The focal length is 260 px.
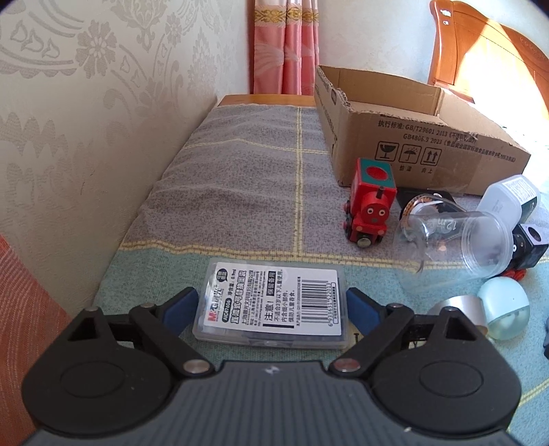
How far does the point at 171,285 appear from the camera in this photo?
16.4 centimetres

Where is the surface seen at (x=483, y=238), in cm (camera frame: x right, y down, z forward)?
(15.3, 0.6, 13.7)

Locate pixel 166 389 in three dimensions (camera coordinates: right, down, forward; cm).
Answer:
(-2.5, 3.8, 4.9)

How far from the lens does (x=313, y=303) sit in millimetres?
145

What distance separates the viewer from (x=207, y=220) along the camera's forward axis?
0.204m

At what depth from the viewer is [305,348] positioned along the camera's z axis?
5.24 inches

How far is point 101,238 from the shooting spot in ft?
0.544

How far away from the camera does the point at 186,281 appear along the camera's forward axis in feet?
0.545

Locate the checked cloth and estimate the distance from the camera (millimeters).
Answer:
(240, 191), 220 millimeters

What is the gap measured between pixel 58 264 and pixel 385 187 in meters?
0.223

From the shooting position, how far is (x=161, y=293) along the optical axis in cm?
15.9

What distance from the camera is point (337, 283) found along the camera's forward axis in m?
0.154

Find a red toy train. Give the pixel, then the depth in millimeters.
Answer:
(369, 208), 161 millimeters

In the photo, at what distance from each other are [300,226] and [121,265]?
14.6cm

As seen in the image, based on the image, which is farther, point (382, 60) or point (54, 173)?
point (382, 60)

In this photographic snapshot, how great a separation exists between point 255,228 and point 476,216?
0.572 ft

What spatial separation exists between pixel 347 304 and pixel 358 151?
13.0cm

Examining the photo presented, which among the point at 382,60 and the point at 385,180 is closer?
the point at 385,180

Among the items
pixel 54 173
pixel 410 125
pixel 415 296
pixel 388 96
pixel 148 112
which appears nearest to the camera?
pixel 54 173

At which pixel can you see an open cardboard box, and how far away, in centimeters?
(411, 137), 18.8 centimeters

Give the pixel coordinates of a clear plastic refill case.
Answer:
(272, 303)

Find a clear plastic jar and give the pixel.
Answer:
(452, 247)
